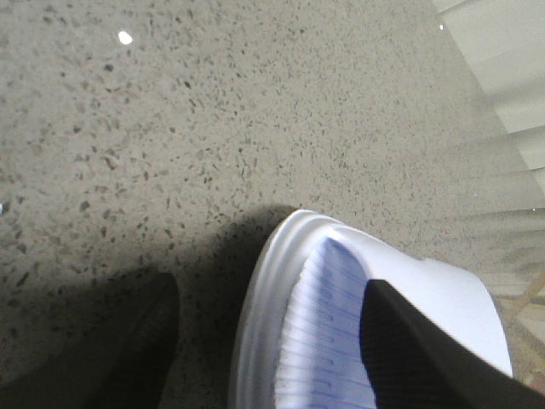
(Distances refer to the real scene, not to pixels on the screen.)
As the crow flies, the spot at pixel (x=322, y=21) to the spot at pixel (x=352, y=254) is 14.0 cm.
The depth at the spot at pixel (x=331, y=199) is 21.0 cm.
From the viewpoint, the spot at pixel (x=322, y=21) is farther than the spot at pixel (x=352, y=254) by approximately 8.0 cm.
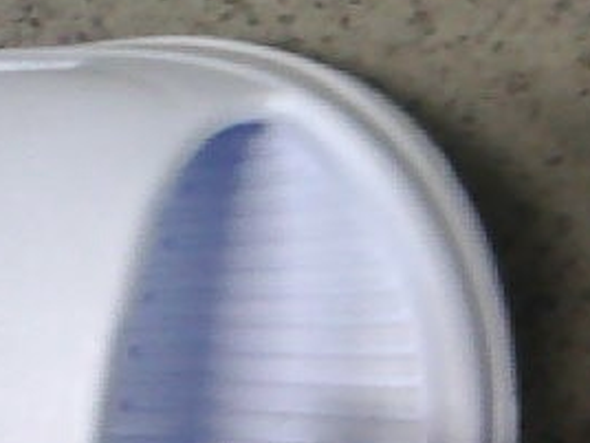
As the crow flies, the spot at pixel (x=210, y=422) to the spot at pixel (x=197, y=89) is 4.8 cm.
The depth at the spot at pixel (x=441, y=219) is 14.0 cm.
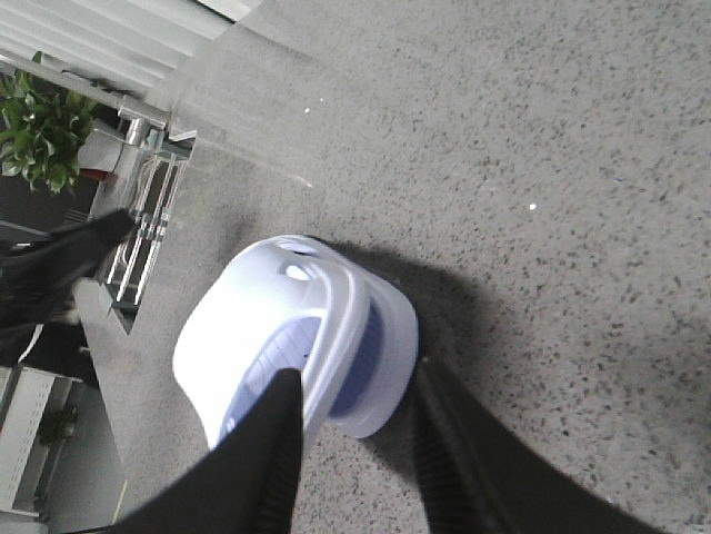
As the crow flies, the spot at pixel (x=640, y=166) to the spot at pixel (x=646, y=322) is 6.1 cm.
The depth at the spot at pixel (x=141, y=25) is 101.8 cm.
